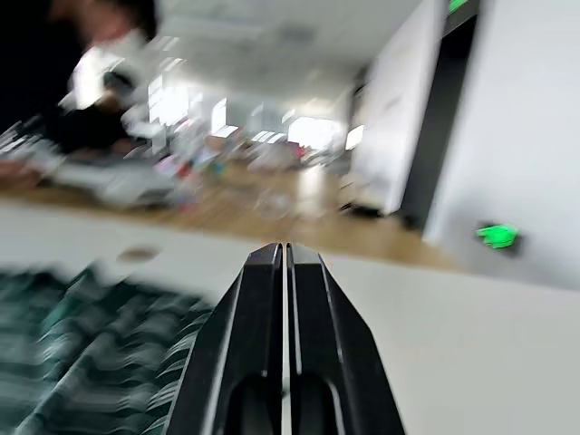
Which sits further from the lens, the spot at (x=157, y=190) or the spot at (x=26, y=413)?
spot at (x=157, y=190)
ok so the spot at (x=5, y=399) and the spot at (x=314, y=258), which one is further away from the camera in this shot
spot at (x=5, y=399)
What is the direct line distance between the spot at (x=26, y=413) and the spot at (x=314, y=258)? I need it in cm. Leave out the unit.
21.9
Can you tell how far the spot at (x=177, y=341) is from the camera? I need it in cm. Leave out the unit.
24.7
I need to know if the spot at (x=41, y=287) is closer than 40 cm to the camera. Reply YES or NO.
YES.
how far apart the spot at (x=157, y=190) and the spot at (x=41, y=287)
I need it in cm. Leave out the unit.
33.9
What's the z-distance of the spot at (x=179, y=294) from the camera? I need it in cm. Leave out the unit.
31.4
